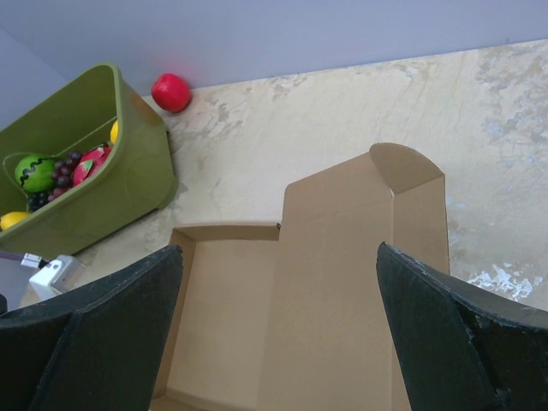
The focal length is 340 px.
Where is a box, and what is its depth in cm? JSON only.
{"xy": [280, 329], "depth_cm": 39.8}
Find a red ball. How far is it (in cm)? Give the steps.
Location: (172, 94)
Endpoints: (158, 105), (183, 80)
Apparent size = sqrt((183 - 158)^2 + (105 - 80)^2) = 35 px
True size ≈ 7.4 cm
Distance from the camera = focal length * true size / apparent size = 340 * 7.4 / 35 = 71.9 cm
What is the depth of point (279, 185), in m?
0.56
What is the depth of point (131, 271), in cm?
10.7
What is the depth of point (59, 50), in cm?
73.2
